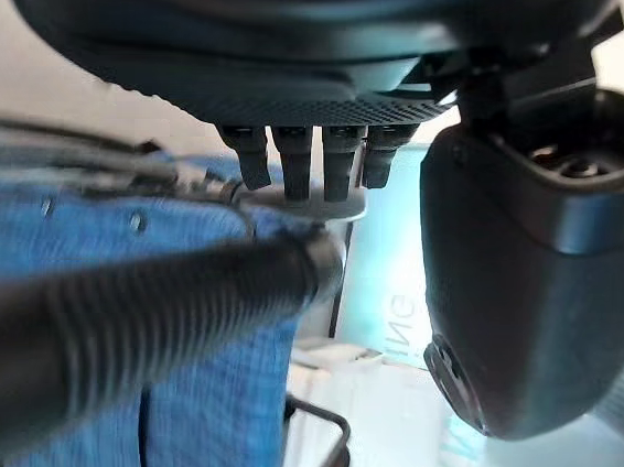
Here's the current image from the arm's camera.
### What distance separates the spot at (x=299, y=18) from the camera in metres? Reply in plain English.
It's 0.047 metres away.

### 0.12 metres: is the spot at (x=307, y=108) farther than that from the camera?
No

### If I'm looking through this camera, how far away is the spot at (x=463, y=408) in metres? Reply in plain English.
It's 0.076 metres away.

